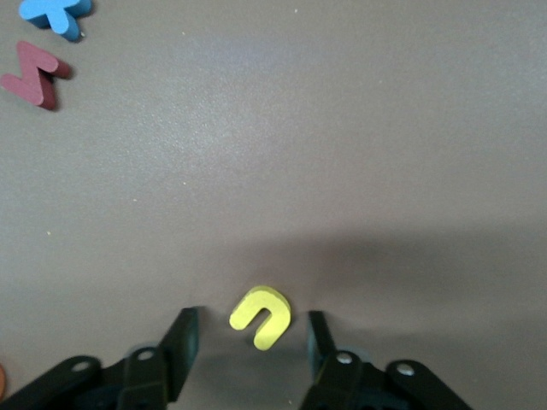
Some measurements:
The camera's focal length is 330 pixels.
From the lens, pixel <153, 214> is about 158mm away.
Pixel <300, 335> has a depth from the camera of 155mm.
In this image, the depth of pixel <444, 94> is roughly 145mm.
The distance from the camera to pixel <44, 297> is 164mm.
